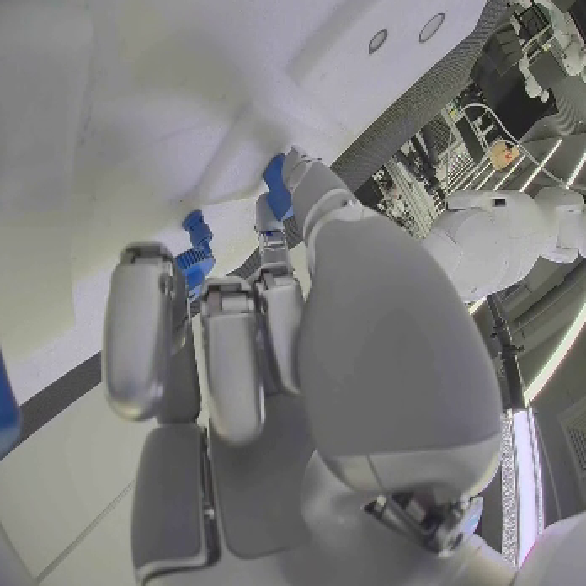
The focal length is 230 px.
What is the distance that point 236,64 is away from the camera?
0.062 m

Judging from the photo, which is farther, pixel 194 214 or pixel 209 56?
pixel 194 214

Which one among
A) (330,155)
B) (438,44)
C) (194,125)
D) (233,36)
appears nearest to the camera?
(233,36)

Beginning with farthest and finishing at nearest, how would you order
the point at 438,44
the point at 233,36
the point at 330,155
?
the point at 330,155 → the point at 438,44 → the point at 233,36

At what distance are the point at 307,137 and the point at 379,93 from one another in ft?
0.226

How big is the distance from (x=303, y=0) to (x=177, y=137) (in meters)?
0.061

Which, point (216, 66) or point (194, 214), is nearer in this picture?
point (216, 66)

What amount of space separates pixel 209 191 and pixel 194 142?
0.128ft

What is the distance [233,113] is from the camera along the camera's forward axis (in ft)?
0.268

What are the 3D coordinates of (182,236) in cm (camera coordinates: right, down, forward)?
(-7.4, -2.8, 14.1)

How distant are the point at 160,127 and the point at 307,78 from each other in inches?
2.60

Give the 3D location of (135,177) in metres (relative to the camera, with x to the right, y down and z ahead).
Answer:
(-0.062, -0.033, 0.073)

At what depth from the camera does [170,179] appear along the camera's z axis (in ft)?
0.293

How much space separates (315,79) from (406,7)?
5.7 cm

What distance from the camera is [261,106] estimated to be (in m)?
0.088

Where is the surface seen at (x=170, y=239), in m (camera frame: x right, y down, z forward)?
(-0.077, -0.024, 0.132)

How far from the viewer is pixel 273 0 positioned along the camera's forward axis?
0.046m

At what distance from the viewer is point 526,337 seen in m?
2.075

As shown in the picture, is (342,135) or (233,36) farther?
(342,135)

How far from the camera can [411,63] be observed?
0.116 metres

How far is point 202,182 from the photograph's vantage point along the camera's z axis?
109mm

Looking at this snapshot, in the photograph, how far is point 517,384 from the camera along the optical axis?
438 millimetres

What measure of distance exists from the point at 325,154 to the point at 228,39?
0.146m
